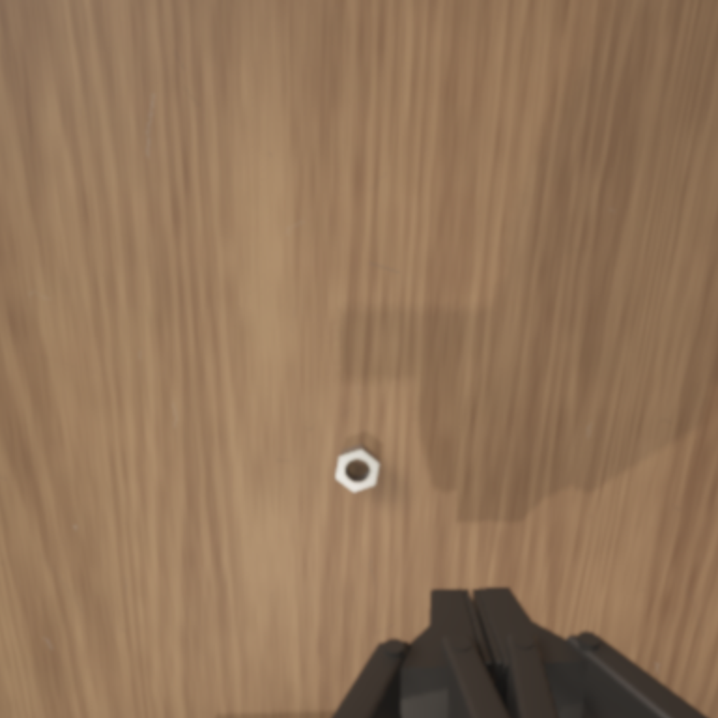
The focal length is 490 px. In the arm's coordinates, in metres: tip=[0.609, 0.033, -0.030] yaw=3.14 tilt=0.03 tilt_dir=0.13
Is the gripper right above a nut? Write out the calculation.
Nut: at (358, 479)
Where the gripper would land: (451, 550)
Error right in the picture ≈ -0.033 m
Error up in the picture ≈ 0.029 m
Picture right, in the arm's axes = (cos(yaw), sin(yaw)) = (cos(3.14), sin(3.14)) = (-1.000, 0.002)
Picture up, in the arm's axes = (-sin(yaw), cos(yaw)) = (-0.002, -1.000)
Move = error right · picture right + error up · picture up = -0.033 · (-1.000, 0.002) + 0.029 · (-0.002, -1.000) = (0.033, -0.029) m
New position = tip + move = (0.609, 0.033) + (0.033, -0.029) = (0.642, 0.004) m
Distance to move = √(0.033² + (-0.029)²) = 0.044 m
Lined up (within 0.02 m)? 0.044 ≥ 0.02, so no
